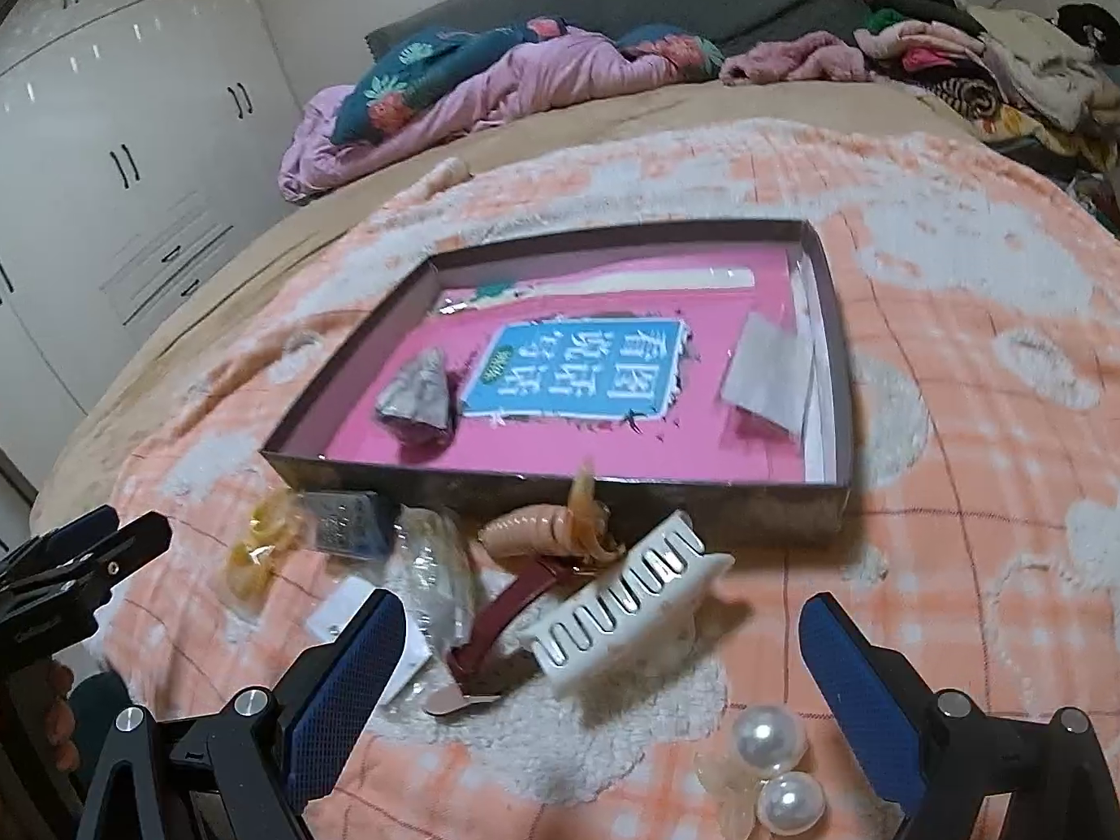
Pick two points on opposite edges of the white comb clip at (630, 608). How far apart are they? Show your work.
True span ≈ 6.6 cm
Opposite edges: (545, 676), (705, 550)
Span in pixels = √((705 − 545)² + (676 − 550)²) = 204 px
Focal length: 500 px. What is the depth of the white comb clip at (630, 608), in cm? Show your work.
Distance = focal length × true span / span in pixels = 500 × 6.6 / 204 = 16.2 cm
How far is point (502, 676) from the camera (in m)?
0.18
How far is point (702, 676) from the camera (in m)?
0.16
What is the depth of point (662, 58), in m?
1.09
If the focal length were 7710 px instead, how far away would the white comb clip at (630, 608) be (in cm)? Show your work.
Distance = focal length × true span / span in pixels = 7710 × 6.6 / 204 = 249.4 cm
